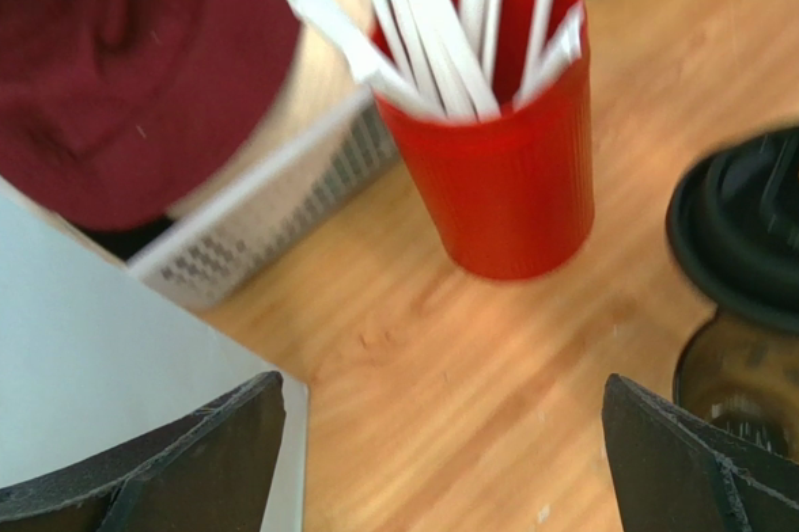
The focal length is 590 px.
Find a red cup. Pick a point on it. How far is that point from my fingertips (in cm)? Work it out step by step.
Where the fingertips would meet: at (441, 391), depth: about 14.9 cm
Red cup: at (502, 170), depth: about 27.7 cm
Ahead = object depth - fingertip depth = 27.7 - 14.9 = 12.8 cm
Right of the fingertips: about 2.8 cm
Down from the fingertips: about -8.9 cm
Distance = sqrt(ahead^2 + right^2 + down^2) = sqrt(12.8^2 + 2.8^2 + (-8.9)^2) = 15.8 cm
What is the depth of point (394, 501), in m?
0.346
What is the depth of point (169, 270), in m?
0.358
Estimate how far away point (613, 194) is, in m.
0.392
